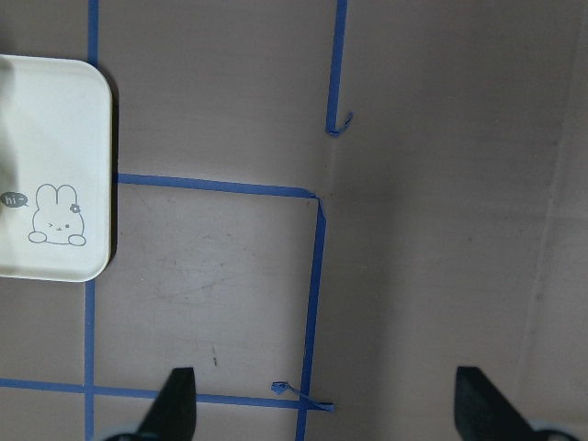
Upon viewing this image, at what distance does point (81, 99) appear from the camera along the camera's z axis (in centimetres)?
42.4

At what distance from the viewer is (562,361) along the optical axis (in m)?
0.480

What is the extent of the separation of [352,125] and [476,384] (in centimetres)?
33.7

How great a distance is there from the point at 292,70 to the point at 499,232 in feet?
0.904

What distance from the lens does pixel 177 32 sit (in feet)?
1.368

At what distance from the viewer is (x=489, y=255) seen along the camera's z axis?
1.505ft

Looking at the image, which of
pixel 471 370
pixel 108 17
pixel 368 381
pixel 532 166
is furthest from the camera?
pixel 368 381

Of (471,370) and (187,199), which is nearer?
(471,370)

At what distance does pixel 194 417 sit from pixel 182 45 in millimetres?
374

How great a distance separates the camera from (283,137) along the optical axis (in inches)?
17.13

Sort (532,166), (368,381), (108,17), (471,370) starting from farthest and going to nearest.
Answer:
(368,381)
(532,166)
(108,17)
(471,370)

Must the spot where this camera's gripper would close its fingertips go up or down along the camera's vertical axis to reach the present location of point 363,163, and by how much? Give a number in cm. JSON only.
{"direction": "up", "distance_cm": 11.9}

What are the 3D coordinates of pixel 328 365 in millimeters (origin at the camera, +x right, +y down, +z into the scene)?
(36, 160, 476)

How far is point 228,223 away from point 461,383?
0.337 m

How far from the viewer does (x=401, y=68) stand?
0.426 metres

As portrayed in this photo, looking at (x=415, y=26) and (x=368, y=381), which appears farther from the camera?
(x=368, y=381)

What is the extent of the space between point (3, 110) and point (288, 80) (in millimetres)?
287

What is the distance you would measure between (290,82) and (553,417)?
1.578 ft

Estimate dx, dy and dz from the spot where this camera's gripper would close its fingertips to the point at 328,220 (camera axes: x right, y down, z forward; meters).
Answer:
(0.022, -0.060, 0.290)

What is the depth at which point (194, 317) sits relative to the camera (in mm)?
465

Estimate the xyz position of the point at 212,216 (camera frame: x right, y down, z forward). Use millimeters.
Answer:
(-88, -6, 447)

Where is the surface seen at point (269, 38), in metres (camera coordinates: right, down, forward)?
(-0.026, -0.181, 0.419)

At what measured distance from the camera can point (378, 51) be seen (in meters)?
0.423

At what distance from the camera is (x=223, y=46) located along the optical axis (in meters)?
0.420

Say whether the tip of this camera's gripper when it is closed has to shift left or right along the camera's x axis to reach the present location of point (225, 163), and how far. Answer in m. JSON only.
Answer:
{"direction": "left", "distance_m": 0.085}

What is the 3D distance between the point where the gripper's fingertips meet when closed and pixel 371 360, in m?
0.338

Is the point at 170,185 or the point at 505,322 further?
the point at 505,322
